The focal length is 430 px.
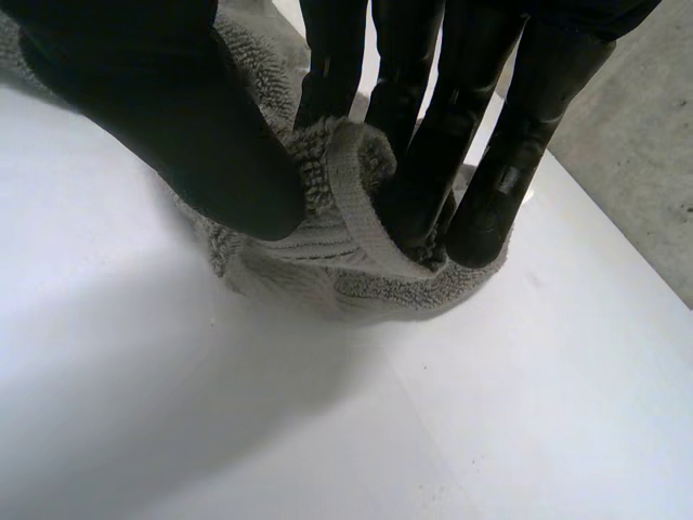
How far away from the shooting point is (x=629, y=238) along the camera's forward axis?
1.961 feet

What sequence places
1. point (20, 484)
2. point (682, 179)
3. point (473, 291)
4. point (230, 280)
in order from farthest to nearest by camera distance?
point (682, 179) → point (473, 291) → point (230, 280) → point (20, 484)

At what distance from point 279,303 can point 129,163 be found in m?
0.10

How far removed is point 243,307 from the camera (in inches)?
7.49

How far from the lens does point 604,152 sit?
607 millimetres

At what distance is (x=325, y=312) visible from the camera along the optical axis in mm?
213

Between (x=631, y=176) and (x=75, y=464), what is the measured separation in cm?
68.9

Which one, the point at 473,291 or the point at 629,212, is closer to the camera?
the point at 473,291

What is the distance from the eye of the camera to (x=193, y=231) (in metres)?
0.20

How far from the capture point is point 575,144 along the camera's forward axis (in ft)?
2.07

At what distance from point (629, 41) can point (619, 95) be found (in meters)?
0.07

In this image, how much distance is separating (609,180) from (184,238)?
62.3 centimetres

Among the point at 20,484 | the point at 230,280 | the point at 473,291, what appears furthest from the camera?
the point at 473,291

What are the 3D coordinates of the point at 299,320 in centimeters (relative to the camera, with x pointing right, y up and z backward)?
(-2.0, -3.0, -20.2)

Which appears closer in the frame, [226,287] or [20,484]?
[20,484]

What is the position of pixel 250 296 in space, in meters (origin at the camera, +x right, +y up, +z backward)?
(-0.042, -0.018, -0.195)

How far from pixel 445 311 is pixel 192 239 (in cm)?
15.7

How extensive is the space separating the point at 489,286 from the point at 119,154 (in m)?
0.25

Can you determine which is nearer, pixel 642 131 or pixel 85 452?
pixel 85 452

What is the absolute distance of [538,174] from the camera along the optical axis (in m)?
0.56

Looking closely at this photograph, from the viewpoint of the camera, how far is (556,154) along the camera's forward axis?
2.134 ft

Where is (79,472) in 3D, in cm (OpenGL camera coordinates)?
(-8.2, -6.7, -13.1)

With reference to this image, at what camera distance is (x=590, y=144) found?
0.62 meters
